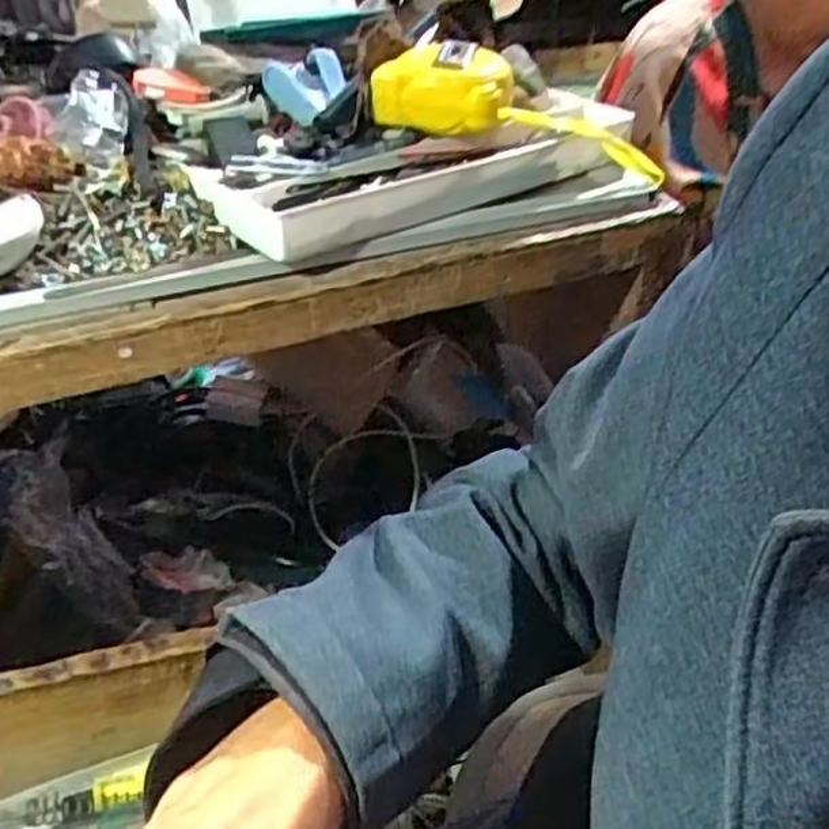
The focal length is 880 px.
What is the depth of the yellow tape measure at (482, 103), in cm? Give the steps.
Opposite edges: (370, 106), (661, 168)
Actual size ≈ 18.7 cm
Size in the image = sqrt((661 - 370)^2 + (168 - 106)^2) = 298 px
Distance from the camera = focal length * actual size / size in the image = 880 * 18.7 / 298 = 55.2 cm
